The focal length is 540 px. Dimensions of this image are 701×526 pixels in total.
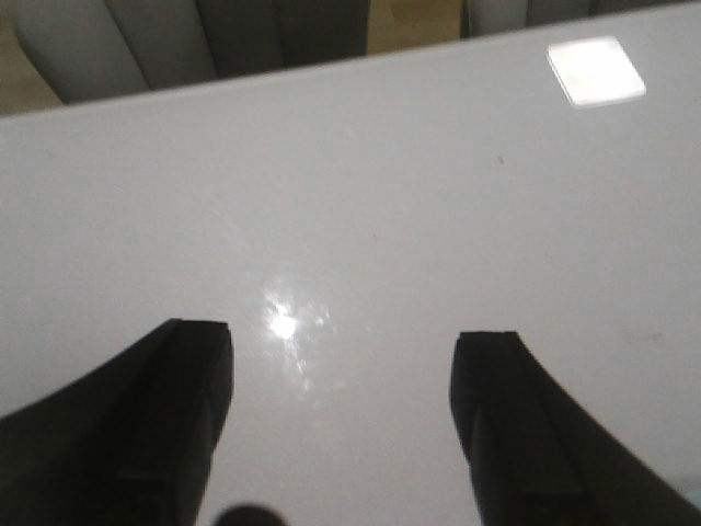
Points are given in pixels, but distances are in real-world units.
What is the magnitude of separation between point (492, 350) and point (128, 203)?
21.26 inches

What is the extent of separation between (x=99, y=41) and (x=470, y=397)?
0.846m

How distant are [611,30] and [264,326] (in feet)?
1.853

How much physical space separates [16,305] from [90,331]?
3.29 inches

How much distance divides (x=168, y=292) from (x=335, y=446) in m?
0.216

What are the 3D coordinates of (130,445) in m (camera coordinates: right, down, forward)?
(-0.033, 0.030, 0.080)

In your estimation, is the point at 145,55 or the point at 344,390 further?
the point at 145,55

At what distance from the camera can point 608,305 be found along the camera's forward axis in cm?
48.4

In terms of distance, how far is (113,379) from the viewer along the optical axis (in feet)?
0.284

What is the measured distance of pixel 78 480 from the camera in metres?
0.069

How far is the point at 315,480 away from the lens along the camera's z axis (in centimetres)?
41.8

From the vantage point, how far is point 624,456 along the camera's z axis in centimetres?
7.7

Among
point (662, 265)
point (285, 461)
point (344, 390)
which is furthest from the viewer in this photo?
point (662, 265)

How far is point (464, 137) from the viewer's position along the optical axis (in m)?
0.600

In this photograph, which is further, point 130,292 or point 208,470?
point 130,292

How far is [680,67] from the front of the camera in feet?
2.108

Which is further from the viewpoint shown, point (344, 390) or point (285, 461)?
point (344, 390)

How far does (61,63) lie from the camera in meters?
0.745

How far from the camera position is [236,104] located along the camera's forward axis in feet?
2.107

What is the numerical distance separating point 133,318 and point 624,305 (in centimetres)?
44.7

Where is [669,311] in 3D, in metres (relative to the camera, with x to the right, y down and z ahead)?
(0.280, 0.064, 0.478)

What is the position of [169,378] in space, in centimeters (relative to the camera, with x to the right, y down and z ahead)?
(-3.2, 2.4, 9.4)

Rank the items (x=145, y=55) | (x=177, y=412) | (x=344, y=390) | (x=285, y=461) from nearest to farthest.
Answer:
(x=177, y=412) → (x=285, y=461) → (x=344, y=390) → (x=145, y=55)
